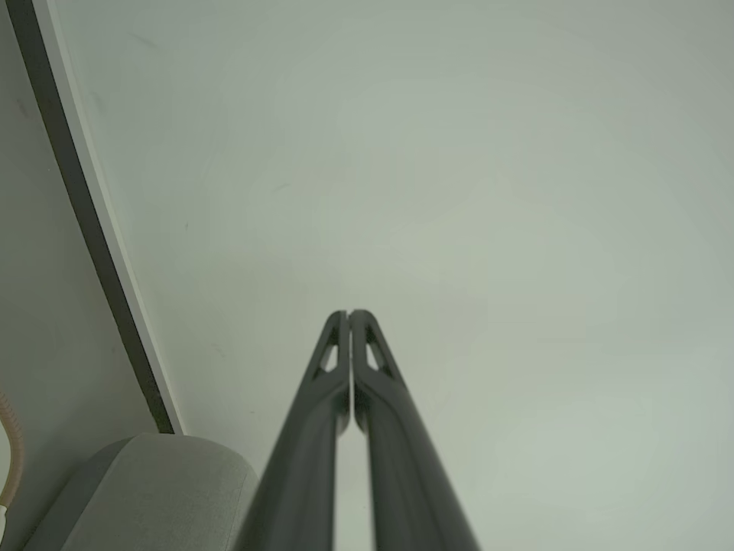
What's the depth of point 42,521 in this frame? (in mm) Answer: Around 525 mm
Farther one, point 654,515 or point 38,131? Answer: Point 654,515
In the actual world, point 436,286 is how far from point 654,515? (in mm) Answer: Around 1080 mm
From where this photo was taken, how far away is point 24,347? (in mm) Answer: Around 518 mm
